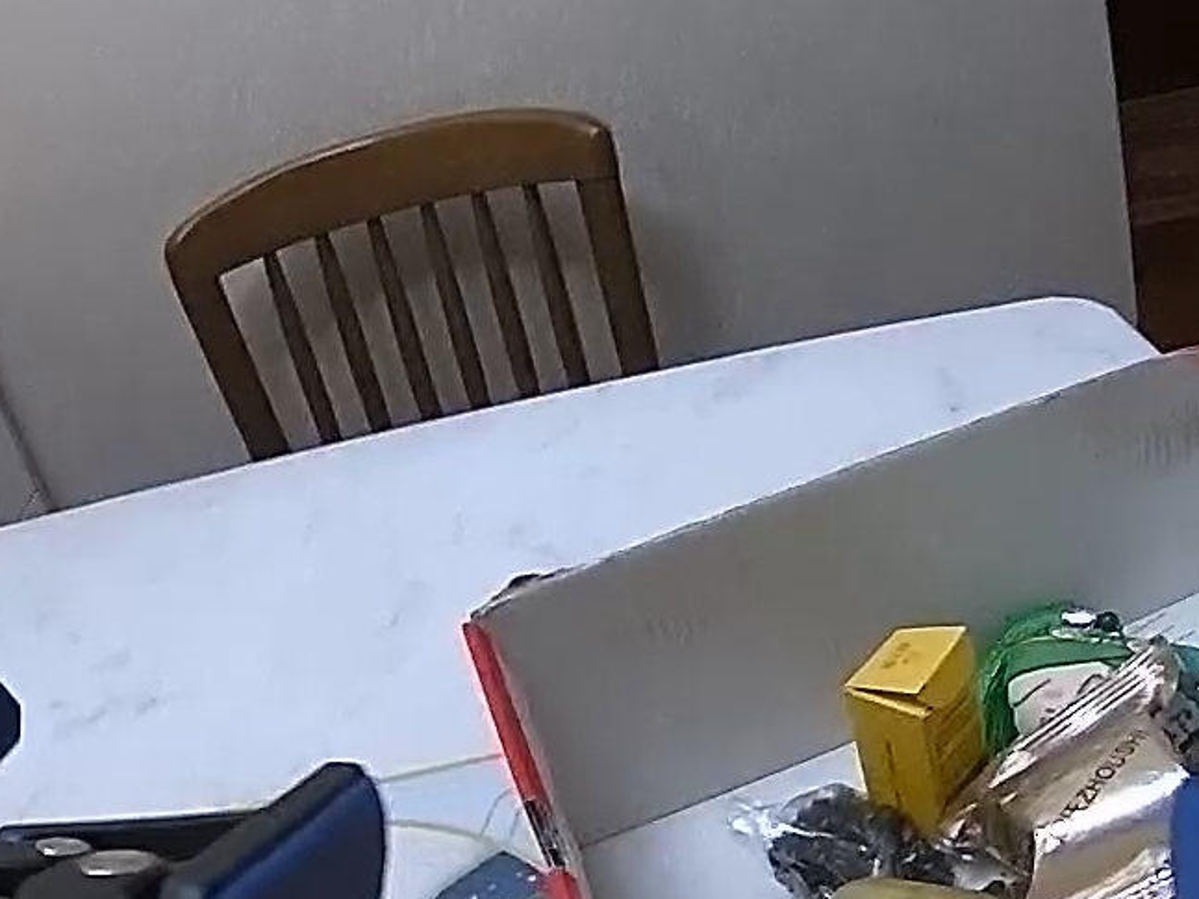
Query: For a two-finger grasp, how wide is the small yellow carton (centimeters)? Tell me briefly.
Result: The small yellow carton is approximately 3.9 centimeters in width.
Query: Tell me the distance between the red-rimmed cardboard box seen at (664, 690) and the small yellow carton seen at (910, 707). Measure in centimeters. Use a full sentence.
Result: The small yellow carton seen at (910, 707) lies at a distance from the red-rimmed cardboard box seen at (664, 690) of about 9.5 centimeters.
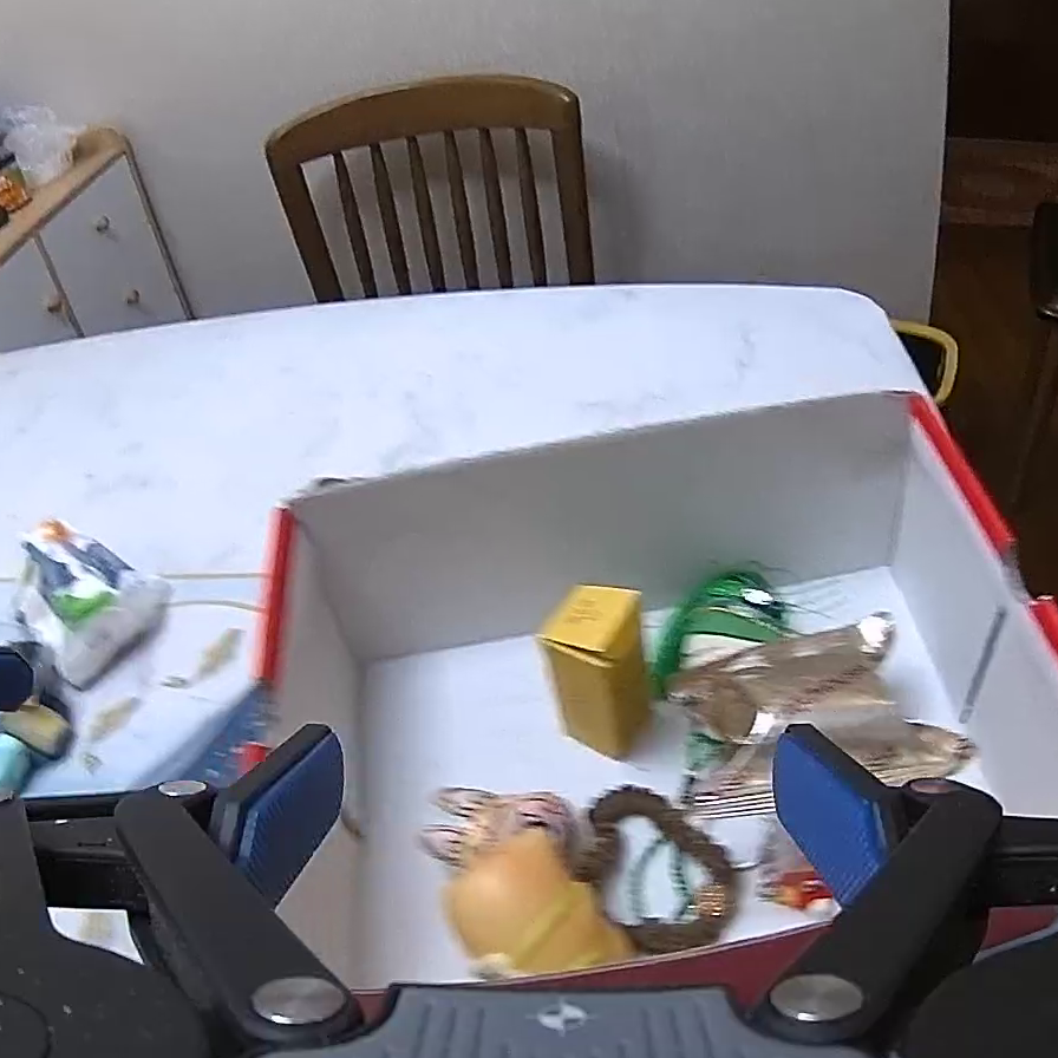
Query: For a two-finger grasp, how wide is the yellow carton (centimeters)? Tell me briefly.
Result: The yellow carton is approximately 3.8 centimeters in width.
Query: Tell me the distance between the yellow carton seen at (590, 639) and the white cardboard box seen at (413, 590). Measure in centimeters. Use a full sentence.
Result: The white cardboard box seen at (413, 590) lies at a distance from the yellow carton seen at (590, 639) of about 10.9 centimeters.
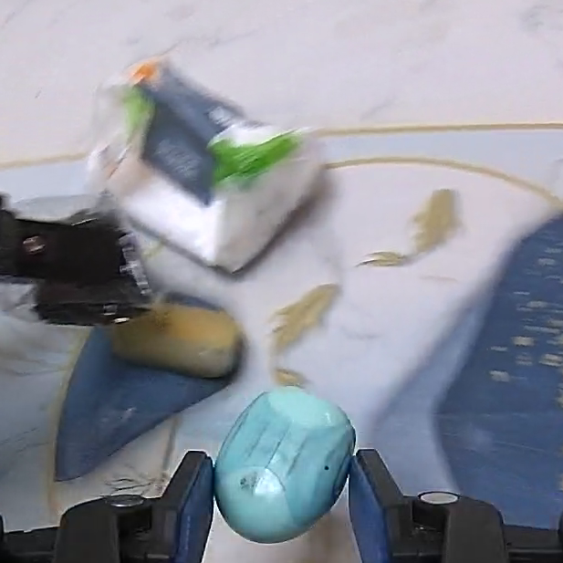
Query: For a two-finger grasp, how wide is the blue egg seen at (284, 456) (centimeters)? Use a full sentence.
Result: The blue egg seen at (284, 456) is approximately 2.4 centimeters in width.
